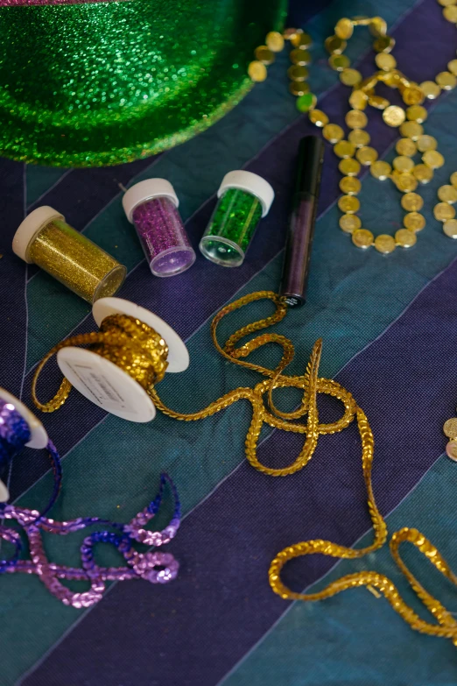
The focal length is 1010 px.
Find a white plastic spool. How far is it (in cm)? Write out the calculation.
Position in the image: (111, 375)
Endpoints: (90, 399), (158, 317)
Size in the image = sqrt((158 - 90)**2 + (399 - 317)**2) = 107 px
True size ~ 4.9 cm
Distance from the camera = focal length * true size / size in the image = 1010 * 4.9 / 107 = 46.3 cm
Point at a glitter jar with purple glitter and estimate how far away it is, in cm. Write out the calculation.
Position in the image: (159, 226)
Endpoints: (142, 181), (177, 273)
Size in the image = sqrt((177 - 142)**2 + (273 - 181)**2) = 98 px
True size ~ 5.1 cm
Distance from the camera = focal length * true size / size in the image = 1010 * 5.1 / 98 = 52.6 cm
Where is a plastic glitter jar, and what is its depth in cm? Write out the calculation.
Position in the image: (67, 255)
Endpoints: (21, 223), (117, 289)
Size in the image = sqrt((117 - 21)**2 + (289 - 223)**2) = 116 px
True size ~ 5.9 cm
Distance from the camera = focal length * true size / size in the image = 1010 * 5.9 / 116 = 51.4 cm
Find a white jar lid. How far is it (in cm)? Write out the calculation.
Position in the image: (32, 229)
Endpoints: (15, 252), (49, 207)
Size in the image = sqrt((49 - 15)**2 + (252 - 207)**2) = 56 px
True size ~ 2.9 cm
Distance from the camera = focal length * true size / size in the image = 1010 * 2.9 / 56 = 52.3 cm
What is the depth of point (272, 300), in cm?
52.5
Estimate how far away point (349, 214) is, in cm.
55.3
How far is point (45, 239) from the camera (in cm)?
51.0
